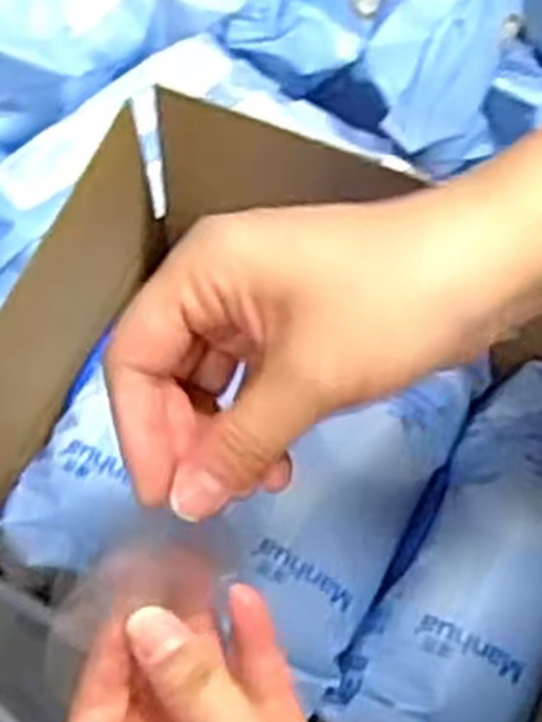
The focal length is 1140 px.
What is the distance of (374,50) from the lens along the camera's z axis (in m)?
0.714

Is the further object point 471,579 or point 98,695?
point 471,579

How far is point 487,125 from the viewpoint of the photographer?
811 millimetres

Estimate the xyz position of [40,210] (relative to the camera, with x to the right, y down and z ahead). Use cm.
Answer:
(-11.7, -7.6, 57.4)

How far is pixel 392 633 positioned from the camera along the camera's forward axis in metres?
0.464

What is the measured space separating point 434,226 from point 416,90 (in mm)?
403

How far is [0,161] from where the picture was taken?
60.7 cm

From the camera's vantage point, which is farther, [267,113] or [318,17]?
[318,17]

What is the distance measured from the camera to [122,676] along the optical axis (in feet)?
1.075

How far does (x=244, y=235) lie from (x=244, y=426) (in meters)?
0.052

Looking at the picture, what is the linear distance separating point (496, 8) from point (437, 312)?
462 millimetres

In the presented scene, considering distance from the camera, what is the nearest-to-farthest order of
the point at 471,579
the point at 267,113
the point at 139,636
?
the point at 139,636 → the point at 471,579 → the point at 267,113

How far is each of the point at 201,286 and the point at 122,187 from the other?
7.09 inches

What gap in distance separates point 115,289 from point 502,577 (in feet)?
0.674

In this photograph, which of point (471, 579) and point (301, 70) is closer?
point (471, 579)

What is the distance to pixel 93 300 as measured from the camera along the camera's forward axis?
49.6cm

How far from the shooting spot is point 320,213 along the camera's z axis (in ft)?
1.057

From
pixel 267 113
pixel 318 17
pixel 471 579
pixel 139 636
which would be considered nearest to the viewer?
pixel 139 636

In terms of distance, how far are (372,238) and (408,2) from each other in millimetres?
445

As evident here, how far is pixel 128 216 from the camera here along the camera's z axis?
1.614 feet

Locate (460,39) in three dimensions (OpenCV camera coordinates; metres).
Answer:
(0.114, -0.194, 0.711)

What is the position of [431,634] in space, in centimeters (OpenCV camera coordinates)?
(6.4, 11.0, 45.7)

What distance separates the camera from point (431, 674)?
1.474ft
